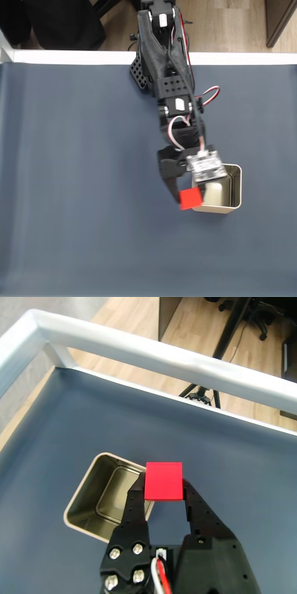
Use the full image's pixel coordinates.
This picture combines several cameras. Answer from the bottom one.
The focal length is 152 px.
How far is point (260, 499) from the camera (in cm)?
25.7
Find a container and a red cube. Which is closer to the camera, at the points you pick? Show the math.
Container: at (93, 497), depth ≈ 21.0 cm
Red cube: at (164, 481), depth ≈ 12.7 cm
Compare the depths: 12.7 < 21.0
Closer: red cube
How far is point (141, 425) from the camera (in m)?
0.278
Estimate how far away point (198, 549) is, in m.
0.075
